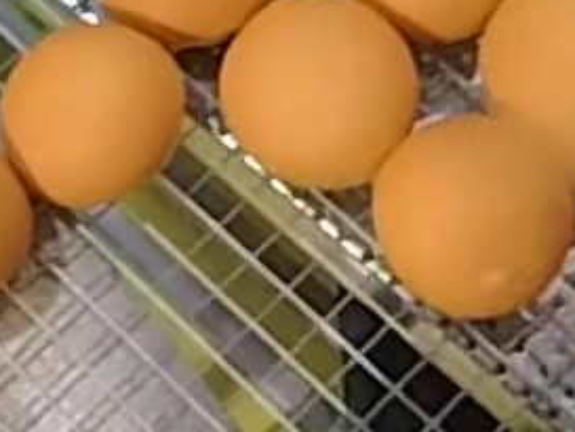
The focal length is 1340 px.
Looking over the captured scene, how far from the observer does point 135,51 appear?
0.558 m

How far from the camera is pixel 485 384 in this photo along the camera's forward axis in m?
0.571

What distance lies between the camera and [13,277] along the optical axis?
0.562 m

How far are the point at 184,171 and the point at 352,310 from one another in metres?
0.094

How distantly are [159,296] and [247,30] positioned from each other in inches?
4.72

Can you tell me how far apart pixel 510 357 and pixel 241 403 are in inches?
4.49

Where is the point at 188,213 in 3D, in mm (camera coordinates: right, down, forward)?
(-42, -1, 575)

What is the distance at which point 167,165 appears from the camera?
0.580 metres

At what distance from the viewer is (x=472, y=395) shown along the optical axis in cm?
56.7

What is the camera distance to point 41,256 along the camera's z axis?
0.577m

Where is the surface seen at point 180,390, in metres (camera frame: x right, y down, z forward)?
(-0.045, 0.073, 0.567)

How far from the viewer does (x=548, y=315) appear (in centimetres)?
58.4

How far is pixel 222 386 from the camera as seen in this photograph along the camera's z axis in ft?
1.861

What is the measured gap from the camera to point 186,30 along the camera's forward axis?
573 mm

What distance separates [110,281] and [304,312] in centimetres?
8.4

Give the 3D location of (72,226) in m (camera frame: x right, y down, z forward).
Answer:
(-0.093, 0.005, 0.579)
